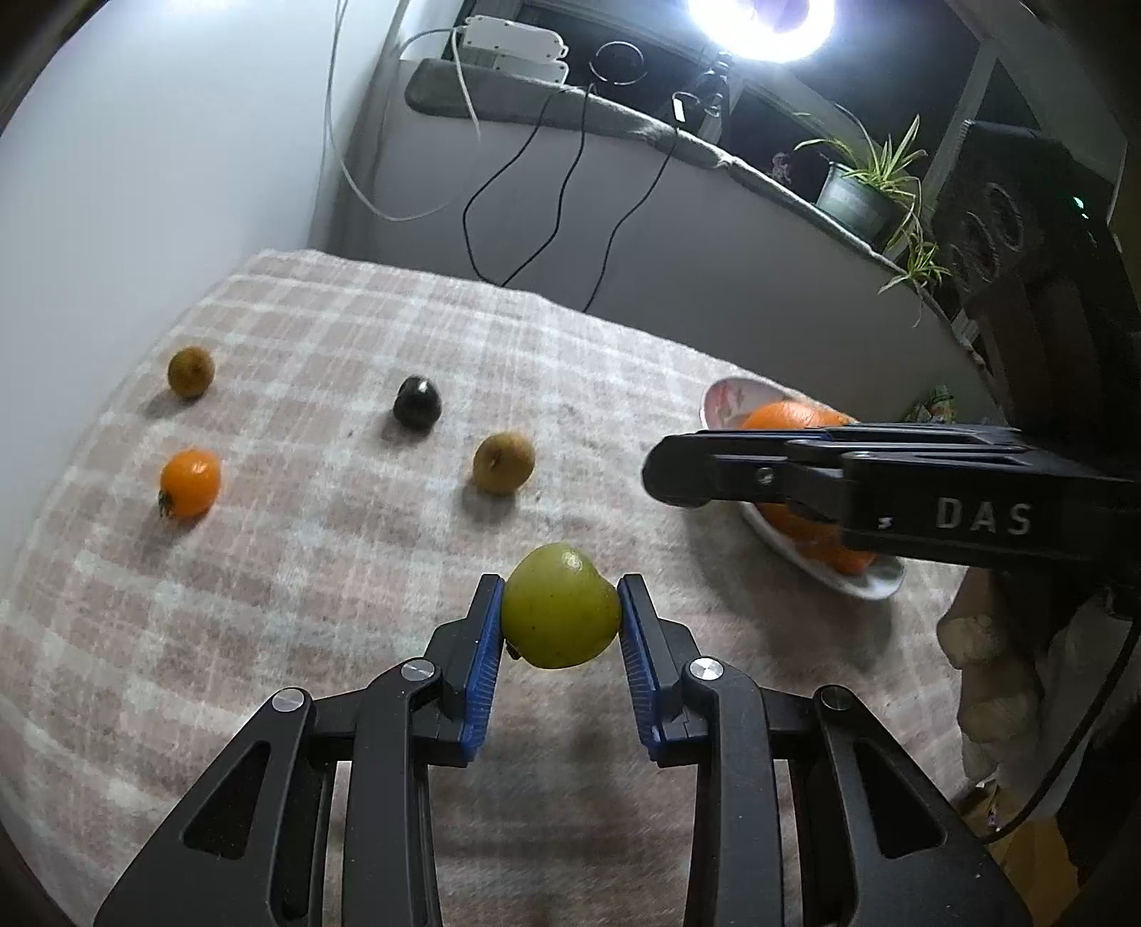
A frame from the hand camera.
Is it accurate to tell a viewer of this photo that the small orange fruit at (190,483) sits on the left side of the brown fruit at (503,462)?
yes

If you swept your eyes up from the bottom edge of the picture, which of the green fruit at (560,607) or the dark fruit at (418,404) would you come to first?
the green fruit

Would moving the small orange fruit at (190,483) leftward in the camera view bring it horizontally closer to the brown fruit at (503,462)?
no

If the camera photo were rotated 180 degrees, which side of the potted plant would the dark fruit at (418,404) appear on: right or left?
right

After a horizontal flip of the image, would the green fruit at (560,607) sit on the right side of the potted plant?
yes

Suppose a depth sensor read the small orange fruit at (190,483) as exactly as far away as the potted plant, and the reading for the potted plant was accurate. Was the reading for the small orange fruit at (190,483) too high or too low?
too high

